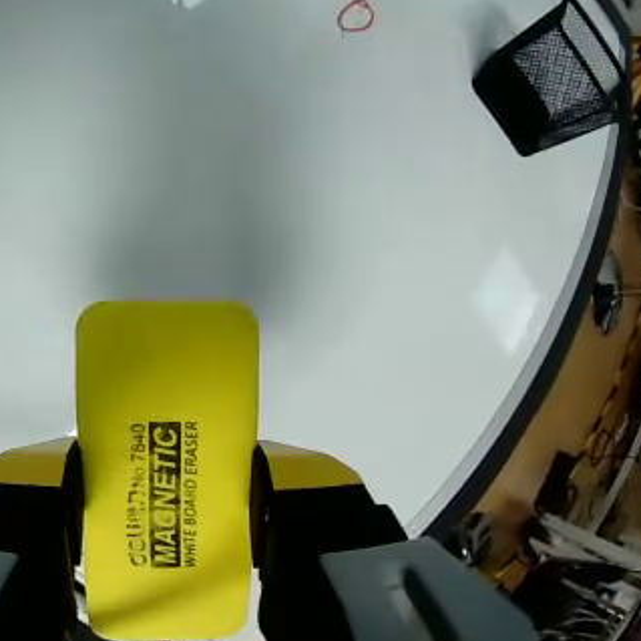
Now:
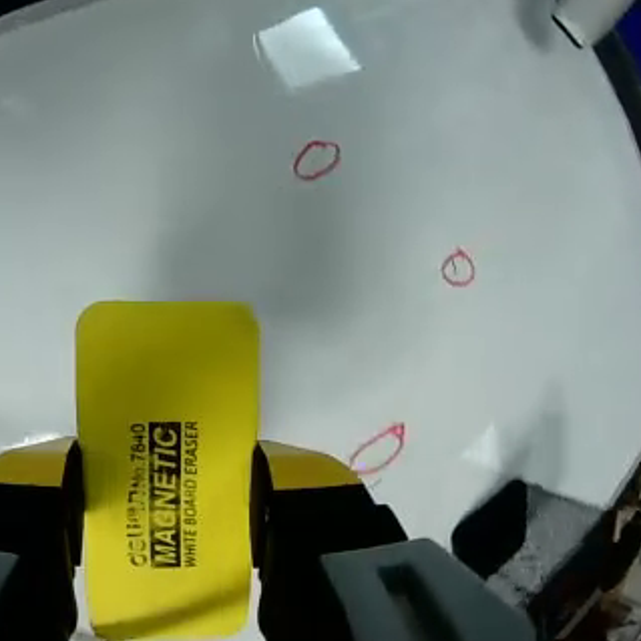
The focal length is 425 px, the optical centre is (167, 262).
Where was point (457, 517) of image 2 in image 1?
[467, 77]
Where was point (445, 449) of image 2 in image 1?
[412, 19]
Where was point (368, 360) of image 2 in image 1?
out of view
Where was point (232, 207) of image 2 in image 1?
out of view
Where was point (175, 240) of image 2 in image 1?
out of view
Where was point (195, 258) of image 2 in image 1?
out of view
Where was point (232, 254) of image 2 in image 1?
out of view
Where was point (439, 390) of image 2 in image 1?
out of view
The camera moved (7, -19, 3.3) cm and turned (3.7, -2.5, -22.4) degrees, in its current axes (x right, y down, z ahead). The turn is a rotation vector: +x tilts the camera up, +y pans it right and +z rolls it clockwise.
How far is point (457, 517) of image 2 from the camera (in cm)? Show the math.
Match in image 1: (467, 77)
Lens distortion: too large to triangulate
Depth by eye ≈ 18.9 cm
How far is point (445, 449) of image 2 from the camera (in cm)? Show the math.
Match in image 1: (412, 19)
Lens distortion: too large to triangulate
Depth by eye ≈ 19.6 cm
